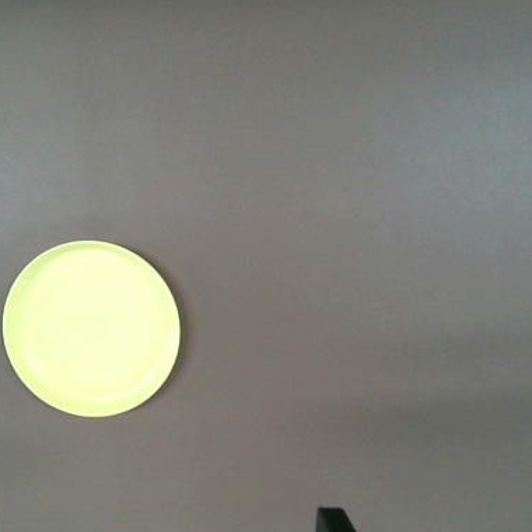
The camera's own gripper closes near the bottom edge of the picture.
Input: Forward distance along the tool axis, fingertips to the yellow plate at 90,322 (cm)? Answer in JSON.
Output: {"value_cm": 40.7}
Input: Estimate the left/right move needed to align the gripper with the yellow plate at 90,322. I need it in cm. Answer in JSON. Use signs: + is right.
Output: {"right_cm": -9.8}
